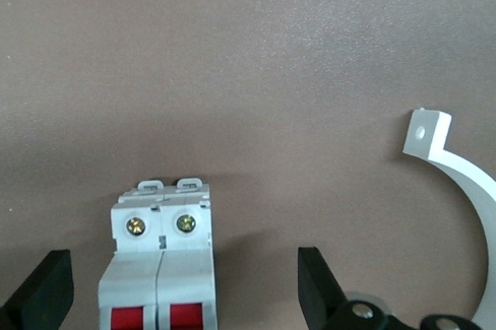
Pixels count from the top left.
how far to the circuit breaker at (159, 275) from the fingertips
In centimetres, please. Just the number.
4.1
